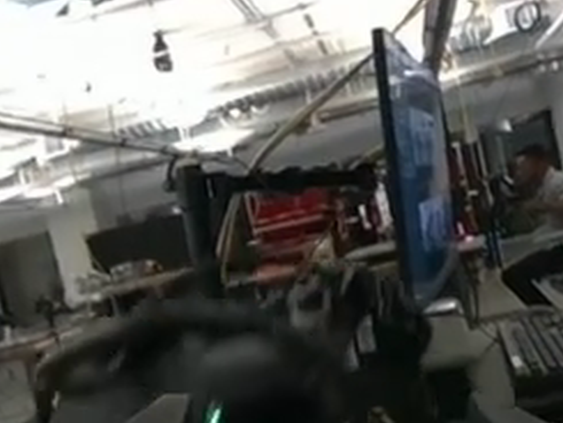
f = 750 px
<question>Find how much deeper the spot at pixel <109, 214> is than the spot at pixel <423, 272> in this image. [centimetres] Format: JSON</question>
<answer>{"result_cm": 453}</answer>
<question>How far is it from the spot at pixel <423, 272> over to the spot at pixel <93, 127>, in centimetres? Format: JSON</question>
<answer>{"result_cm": 474}</answer>
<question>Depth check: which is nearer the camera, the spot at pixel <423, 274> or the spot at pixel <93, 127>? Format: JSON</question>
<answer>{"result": "spot at pixel <423, 274>"}</answer>
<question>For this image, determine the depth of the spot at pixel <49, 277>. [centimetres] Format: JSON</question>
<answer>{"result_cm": 550}</answer>
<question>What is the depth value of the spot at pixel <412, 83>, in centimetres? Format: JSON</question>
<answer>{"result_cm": 123}</answer>
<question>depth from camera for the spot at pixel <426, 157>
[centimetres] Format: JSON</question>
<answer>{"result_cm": 128}</answer>
